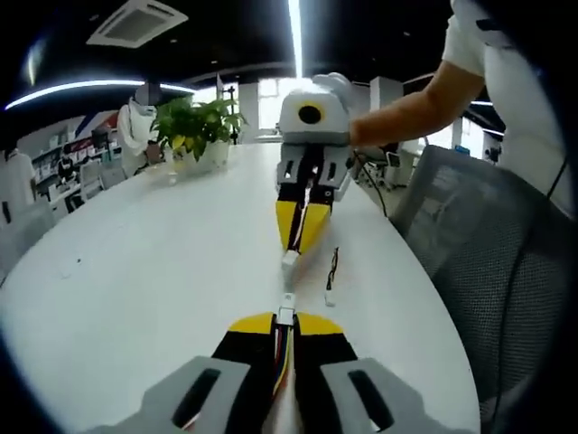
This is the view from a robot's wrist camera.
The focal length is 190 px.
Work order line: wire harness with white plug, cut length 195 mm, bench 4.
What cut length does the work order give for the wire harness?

195 mm

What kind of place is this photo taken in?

It is an indoor office or workshop space with a large white table.

Work out how far the spot at pixel x=194, y=127 is from the camera's viewpoint. Answer in mm. No need to be exact. Just the number.

547

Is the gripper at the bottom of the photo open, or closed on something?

Closed on a white connector

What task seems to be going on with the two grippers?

Joining two cable connectors

